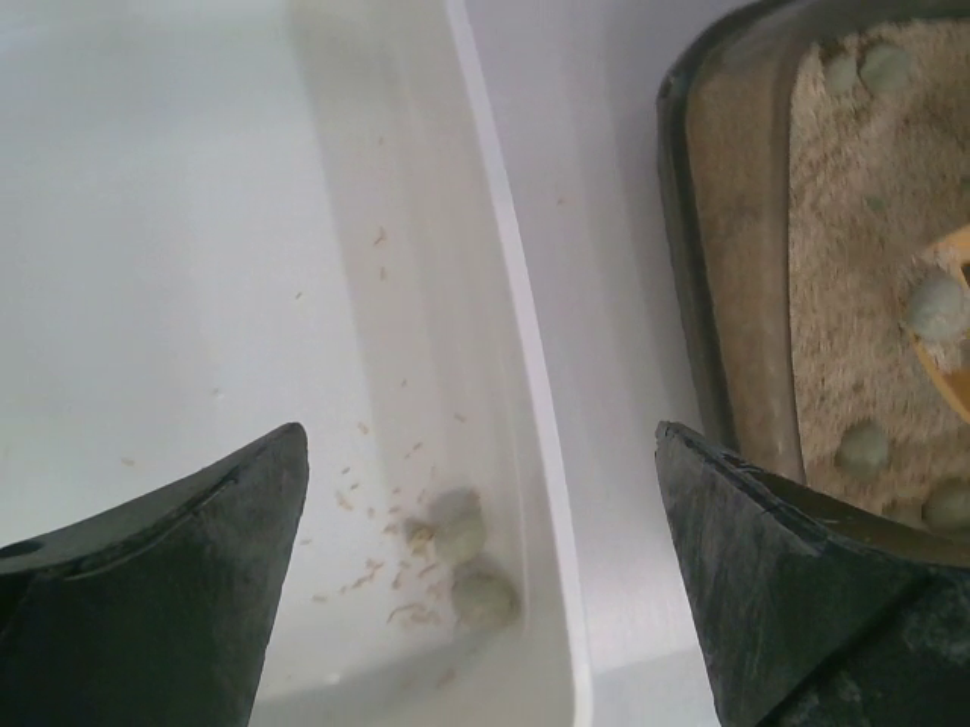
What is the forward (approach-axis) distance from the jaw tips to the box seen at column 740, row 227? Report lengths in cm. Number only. 13.7
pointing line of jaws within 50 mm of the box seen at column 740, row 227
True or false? False
